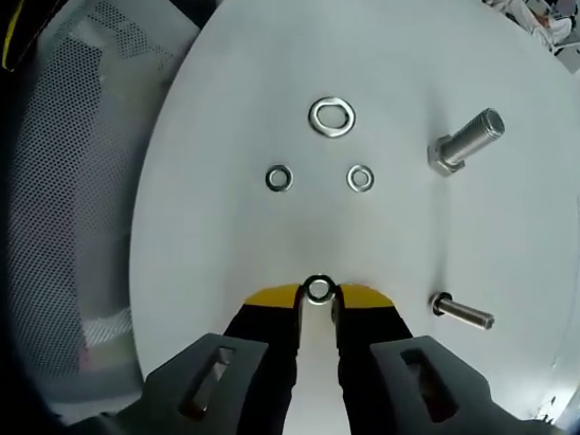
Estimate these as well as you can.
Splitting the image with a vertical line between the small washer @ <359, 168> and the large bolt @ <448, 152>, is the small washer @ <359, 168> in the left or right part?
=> left
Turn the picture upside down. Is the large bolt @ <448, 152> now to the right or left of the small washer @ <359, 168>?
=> left
